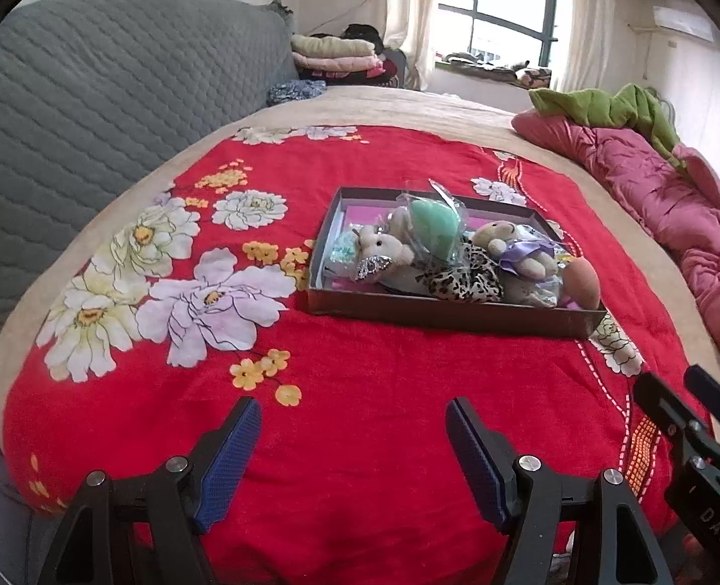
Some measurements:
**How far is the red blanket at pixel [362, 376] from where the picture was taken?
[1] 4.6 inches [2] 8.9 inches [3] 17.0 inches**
[2]

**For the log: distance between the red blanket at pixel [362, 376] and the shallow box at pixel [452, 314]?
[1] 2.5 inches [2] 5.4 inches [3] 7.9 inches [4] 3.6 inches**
[4]

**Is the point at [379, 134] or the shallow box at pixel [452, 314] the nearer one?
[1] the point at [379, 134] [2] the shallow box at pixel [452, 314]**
[2]

